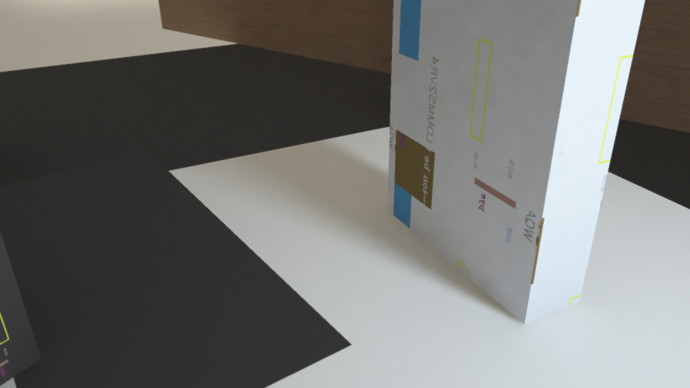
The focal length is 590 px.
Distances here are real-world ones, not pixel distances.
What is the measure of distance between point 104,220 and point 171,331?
0.662 ft

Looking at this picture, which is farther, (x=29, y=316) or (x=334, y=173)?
(x=334, y=173)

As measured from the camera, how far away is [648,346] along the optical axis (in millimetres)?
427

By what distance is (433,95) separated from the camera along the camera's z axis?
0.491m

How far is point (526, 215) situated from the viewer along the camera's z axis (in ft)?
1.378

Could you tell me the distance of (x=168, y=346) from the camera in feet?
1.410

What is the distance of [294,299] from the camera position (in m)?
0.479

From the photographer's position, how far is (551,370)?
0.406 metres

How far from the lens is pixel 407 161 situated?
55.1 cm

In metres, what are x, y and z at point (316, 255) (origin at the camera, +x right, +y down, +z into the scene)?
(-0.025, 0.055, 0.536)

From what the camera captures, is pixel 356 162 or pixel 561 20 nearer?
pixel 561 20

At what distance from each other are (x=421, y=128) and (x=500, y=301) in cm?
16.1

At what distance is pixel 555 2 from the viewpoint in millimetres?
355

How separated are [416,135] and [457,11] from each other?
0.123 meters

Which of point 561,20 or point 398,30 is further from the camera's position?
point 398,30

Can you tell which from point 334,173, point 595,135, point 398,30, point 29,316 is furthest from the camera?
point 334,173

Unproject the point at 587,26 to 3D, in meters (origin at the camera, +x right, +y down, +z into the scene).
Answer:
(0.144, -0.099, 0.352)

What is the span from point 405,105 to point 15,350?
0.358m

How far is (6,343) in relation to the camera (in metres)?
0.392

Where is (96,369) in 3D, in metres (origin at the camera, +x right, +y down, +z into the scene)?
(-0.172, 0.122, 0.410)

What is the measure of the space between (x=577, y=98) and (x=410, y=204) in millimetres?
220

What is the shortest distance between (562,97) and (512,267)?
14.0 centimetres

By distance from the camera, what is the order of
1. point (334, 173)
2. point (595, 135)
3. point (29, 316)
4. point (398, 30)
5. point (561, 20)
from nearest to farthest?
1. point (561, 20)
2. point (595, 135)
3. point (29, 316)
4. point (398, 30)
5. point (334, 173)
